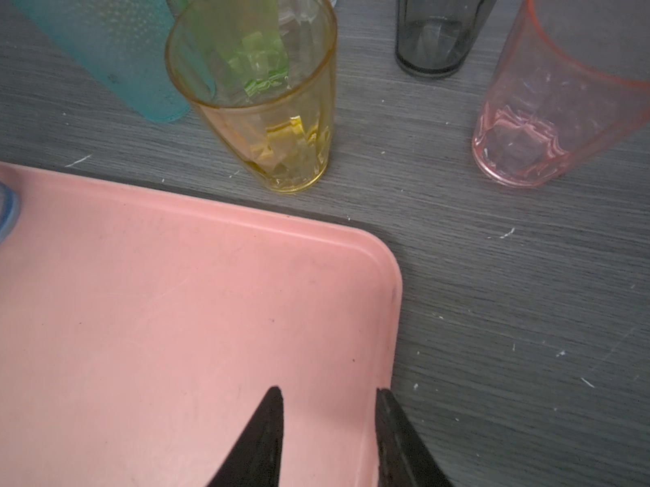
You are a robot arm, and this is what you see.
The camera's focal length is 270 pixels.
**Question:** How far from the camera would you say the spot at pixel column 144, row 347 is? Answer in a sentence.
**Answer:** I'd estimate 18.1 centimetres.

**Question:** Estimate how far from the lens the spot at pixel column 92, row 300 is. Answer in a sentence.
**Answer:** I'd estimate 19.5 centimetres.

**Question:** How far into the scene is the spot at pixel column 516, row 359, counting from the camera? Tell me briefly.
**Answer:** Close to 15.5 centimetres.

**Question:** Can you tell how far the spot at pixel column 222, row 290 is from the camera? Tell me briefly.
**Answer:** 18.7 centimetres from the camera.

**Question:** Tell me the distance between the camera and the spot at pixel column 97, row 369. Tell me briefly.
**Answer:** Close to 18.0 centimetres.

